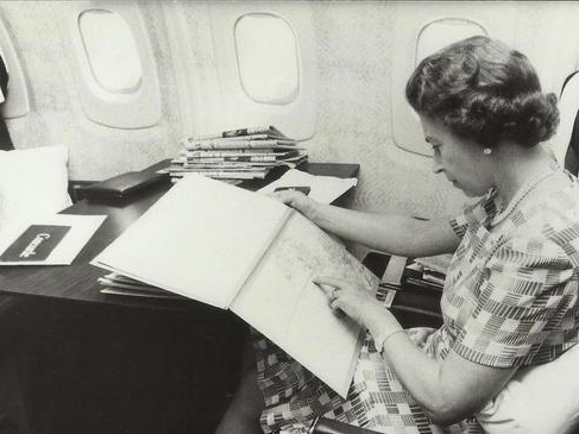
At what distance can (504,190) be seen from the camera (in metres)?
0.91

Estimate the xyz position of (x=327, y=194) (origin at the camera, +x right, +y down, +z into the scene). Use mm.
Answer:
(119, -70, 1509)

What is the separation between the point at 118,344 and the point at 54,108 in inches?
49.8

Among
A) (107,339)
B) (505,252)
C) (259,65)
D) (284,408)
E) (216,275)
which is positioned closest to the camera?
(505,252)

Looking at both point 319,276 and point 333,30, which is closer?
point 319,276

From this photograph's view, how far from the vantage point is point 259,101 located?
195 centimetres

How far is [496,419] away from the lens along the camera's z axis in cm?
80

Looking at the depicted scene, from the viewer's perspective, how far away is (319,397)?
1.10 meters

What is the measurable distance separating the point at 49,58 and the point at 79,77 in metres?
0.15

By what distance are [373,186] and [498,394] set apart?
1164mm

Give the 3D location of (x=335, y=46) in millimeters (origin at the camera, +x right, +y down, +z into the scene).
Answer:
(163, -593, 1696)

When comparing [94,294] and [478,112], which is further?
[94,294]

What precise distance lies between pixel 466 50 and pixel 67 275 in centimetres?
100

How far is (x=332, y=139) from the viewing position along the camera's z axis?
1882 mm

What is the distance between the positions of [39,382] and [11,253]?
2.28 feet

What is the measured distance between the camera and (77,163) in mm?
2368

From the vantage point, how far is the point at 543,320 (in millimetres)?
759

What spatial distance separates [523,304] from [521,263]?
67mm

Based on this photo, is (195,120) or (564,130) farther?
(195,120)

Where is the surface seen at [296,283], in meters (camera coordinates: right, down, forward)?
(0.02, 0.14, 1.01)

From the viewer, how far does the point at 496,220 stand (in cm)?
94

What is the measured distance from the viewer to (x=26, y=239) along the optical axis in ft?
4.38

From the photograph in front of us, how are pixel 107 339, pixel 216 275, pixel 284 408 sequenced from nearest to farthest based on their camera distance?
pixel 216 275 → pixel 284 408 → pixel 107 339
